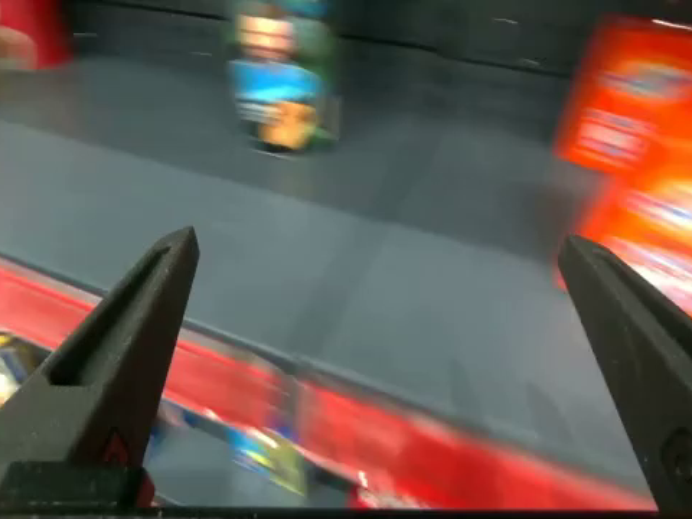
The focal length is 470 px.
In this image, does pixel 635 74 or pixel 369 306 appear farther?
pixel 635 74

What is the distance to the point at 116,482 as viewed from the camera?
0.061 meters

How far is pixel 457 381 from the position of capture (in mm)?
253

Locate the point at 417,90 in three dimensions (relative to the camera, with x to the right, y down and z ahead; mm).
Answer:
(70, -164, 456)

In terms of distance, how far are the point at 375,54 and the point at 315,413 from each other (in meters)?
0.338

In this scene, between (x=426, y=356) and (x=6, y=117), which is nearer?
(x=426, y=356)

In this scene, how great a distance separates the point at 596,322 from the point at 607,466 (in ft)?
0.523

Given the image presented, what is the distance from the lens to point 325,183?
37.6 centimetres

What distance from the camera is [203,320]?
10.83 inches

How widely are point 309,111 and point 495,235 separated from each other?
0.180m

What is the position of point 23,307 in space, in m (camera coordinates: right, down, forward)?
(-0.214, 0.032, 0.314)

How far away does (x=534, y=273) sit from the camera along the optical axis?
1.036 ft

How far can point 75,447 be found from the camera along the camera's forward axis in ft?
0.217

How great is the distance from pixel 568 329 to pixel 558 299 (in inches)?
0.92

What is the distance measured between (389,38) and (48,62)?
15.04 inches

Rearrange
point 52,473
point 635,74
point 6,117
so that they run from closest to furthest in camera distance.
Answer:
point 52,473 → point 635,74 → point 6,117

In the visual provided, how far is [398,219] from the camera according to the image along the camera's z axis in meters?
0.349

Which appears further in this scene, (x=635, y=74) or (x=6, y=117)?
(x=6, y=117)

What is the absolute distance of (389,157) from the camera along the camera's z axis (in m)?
0.407

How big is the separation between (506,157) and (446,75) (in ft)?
0.322

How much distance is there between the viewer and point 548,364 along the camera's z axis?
0.866ft

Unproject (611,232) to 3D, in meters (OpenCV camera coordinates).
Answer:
(0.159, -0.016, 0.279)

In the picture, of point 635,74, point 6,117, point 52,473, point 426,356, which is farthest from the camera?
point 6,117
